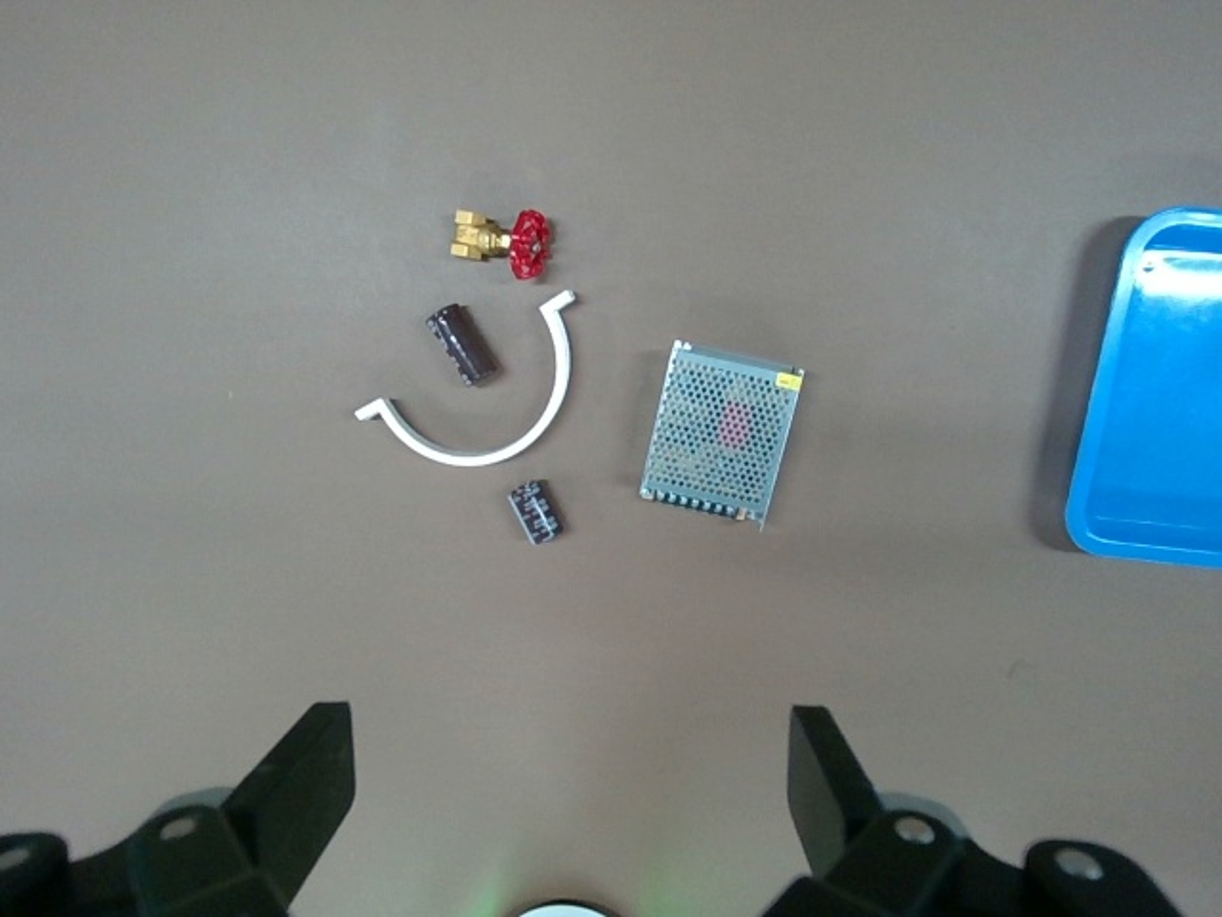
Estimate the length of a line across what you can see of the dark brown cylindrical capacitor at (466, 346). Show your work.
True size ≈ 6.3 cm
Edge pixels: (442, 310), (488, 378)
Apparent size = sqrt((488 - 442)^2 + (378 - 310)^2) = 82 px
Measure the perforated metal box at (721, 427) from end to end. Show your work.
True size ≈ 12.3 cm
Edge pixels: (702, 510), (739, 356)
Apparent size = sqrt((739 - 702)^2 + (510 - 356)^2) = 158 px
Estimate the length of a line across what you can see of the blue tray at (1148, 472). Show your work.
True size ≈ 25.4 cm
Edge pixels: (1143, 224), (1143, 558)
Apparent size = 558 - 224 = 334 px
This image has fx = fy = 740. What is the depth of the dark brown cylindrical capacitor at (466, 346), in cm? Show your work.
Depth = focal length * true size / apparent size = 740 * 6.3 / 82 = 56.9 cm
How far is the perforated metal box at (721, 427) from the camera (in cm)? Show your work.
Depth = focal length * true size / apparent size = 740 * 12.3 / 158 = 57.6 cm
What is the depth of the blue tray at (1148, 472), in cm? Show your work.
Depth = focal length * true size / apparent size = 740 * 25.4 / 334 = 56.3 cm
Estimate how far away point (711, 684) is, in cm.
64.6
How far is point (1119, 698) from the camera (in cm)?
63.2
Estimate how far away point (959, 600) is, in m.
0.62
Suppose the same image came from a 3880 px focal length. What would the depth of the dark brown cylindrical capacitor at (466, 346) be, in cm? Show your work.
Depth = focal length * true size / apparent size = 3880 * 6.3 / 82 = 298.1 cm
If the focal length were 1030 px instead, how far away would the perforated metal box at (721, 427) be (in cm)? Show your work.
Depth = focal length * true size / apparent size = 1030 * 12.3 / 158 = 80.2 cm
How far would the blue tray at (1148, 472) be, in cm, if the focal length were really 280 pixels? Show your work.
Depth = focal length * true size / apparent size = 280 * 25.4 / 334 = 21.3 cm
